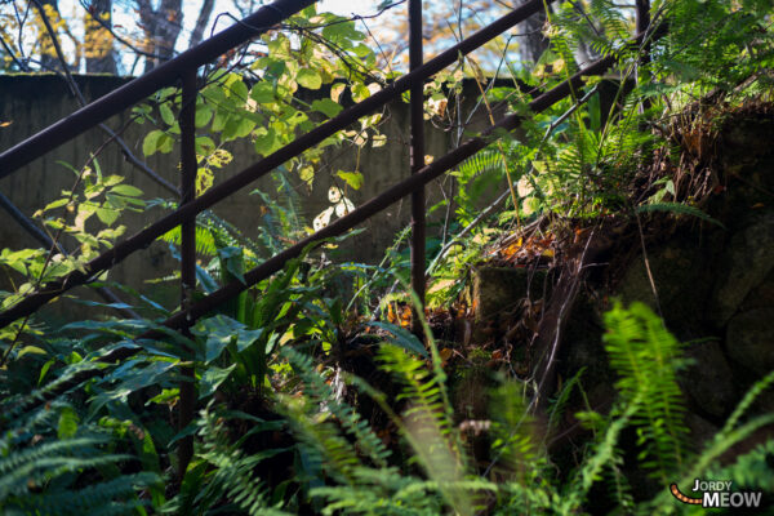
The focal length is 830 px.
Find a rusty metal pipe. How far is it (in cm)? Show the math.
Location: (325, 232)
Opposite edges: (0, 418), (640, 36)
Apparent span = √((640 - 0)² + (418 - 36)²) = 745 px
True span ≈ 177.5 cm
Depth = focal length · true span / apparent span = 830 · 177.5 / 745 = 197.8 cm
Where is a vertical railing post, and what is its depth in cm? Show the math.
Location: (186, 254)
Opposite edges: (182, 475), (194, 69)
Apparent span = √((194 - 182)² + (475 - 69)²) = 406 px
True span ≈ 93.8 cm
Depth = focal length · true span / apparent span = 830 · 93.8 / 406 = 191.8 cm
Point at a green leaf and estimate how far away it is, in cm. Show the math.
Location: (403, 338)
Opposite edges: (369, 323), (428, 355)
Apparent span = √((428 - 369)² + (355 - 323)²) = 67 px
True span ≈ 15.2 cm
Depth = focal length · true span / apparent span = 830 · 15.2 / 67 = 188.3 cm
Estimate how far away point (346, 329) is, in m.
2.036
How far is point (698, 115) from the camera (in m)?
1.924
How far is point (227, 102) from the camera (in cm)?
204.1
